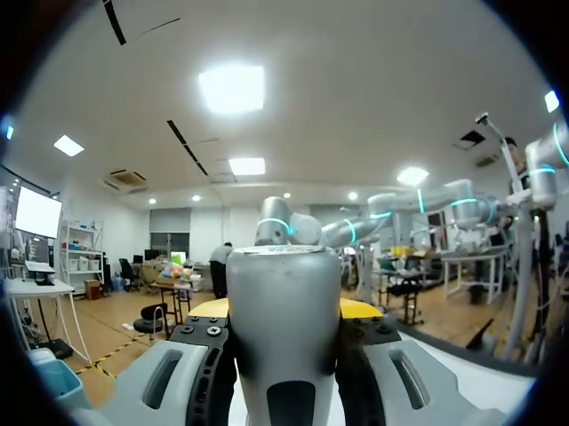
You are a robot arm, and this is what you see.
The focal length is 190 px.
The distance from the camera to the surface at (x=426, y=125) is 6.3 feet.
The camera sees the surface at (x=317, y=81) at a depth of 4.9 feet.
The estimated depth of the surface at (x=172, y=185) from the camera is 11.8 feet.
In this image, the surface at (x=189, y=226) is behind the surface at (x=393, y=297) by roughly 6.0 feet.
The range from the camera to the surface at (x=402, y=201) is 2.2 feet.
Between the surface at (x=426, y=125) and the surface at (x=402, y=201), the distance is 7.7 feet.
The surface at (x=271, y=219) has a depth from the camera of 1.9 feet.
